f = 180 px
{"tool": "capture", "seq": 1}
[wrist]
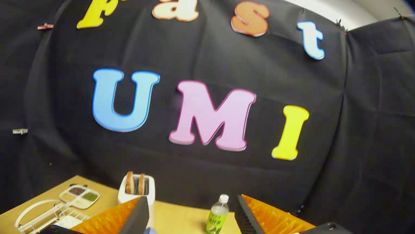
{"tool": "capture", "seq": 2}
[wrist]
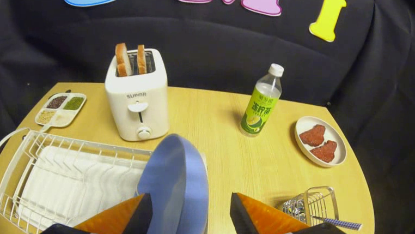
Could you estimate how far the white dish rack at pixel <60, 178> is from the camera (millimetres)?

258 mm.

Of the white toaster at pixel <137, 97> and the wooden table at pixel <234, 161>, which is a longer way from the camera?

The wooden table.

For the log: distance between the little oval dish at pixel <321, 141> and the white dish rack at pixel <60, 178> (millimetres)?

696 mm.

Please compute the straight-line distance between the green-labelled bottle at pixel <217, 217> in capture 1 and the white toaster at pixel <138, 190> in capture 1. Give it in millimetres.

285 mm.

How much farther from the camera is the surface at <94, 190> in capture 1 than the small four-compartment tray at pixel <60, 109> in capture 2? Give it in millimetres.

232 mm.

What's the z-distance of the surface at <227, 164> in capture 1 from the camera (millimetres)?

785 mm.

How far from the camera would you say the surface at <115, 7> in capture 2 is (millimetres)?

392 mm.

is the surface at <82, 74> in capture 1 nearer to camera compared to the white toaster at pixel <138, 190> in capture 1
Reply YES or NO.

NO.

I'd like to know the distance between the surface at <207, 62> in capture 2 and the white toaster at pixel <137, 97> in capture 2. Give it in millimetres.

366 mm.

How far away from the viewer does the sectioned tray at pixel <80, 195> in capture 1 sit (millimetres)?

526 mm.

